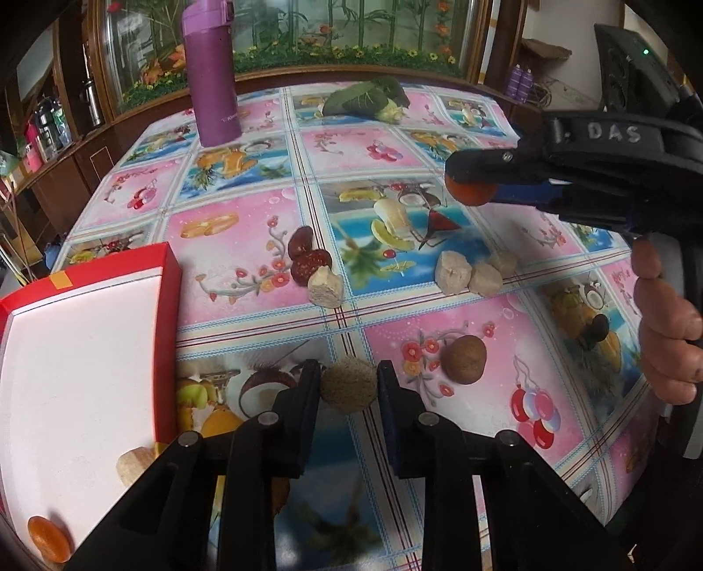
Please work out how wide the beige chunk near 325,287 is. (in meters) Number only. 0.021
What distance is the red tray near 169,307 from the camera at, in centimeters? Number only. 13.9
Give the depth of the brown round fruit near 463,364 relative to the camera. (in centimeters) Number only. 12.7
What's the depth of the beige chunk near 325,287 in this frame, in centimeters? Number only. 15.2
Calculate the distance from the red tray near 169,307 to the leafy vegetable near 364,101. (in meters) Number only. 0.390
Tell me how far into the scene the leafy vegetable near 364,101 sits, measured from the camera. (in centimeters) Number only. 33.7
